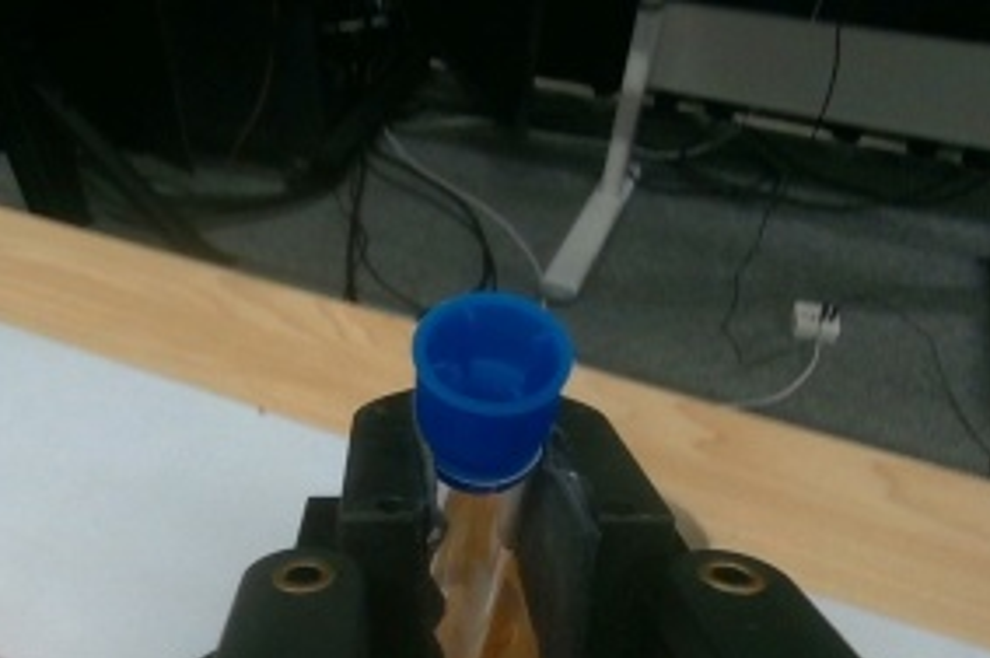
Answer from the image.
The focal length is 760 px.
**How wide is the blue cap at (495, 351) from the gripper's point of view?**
0.5in.

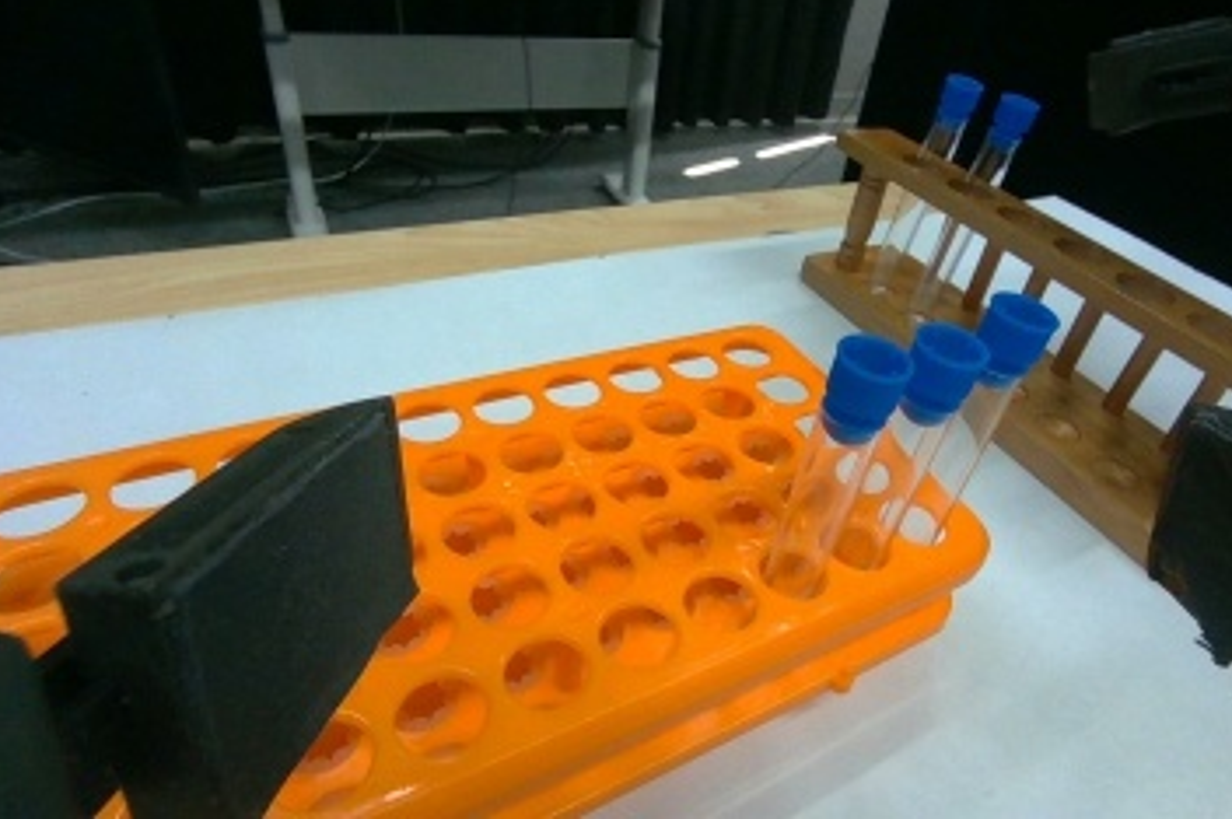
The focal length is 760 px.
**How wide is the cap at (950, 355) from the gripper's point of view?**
0.6in.

